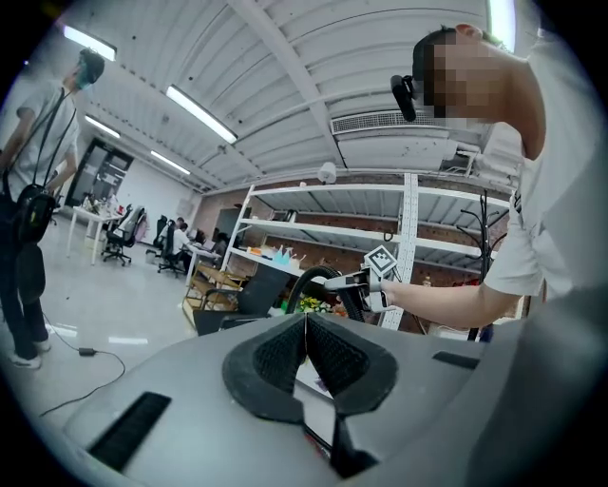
The surface at (x=270, y=270) sits 1.36 meters from the camera.
The Euclidean distance from the surface at (x=184, y=291) to the surface at (x=242, y=154) measures 2.97 meters.
Of the surface at (x=242, y=154) and the surface at (x=262, y=262), the one farther from the camera is the surface at (x=242, y=154).
From where the picture was taken, the surface at (x=237, y=180) is about 3.90 meters away.
The camera is separated from the surface at (x=282, y=285) by 1.13 meters.
As for the surface at (x=184, y=291) and the surface at (x=227, y=178), the farther away is the surface at (x=227, y=178).
Measured point to point, the surface at (x=227, y=178) and the surface at (x=262, y=262) are 3.79 meters apart.
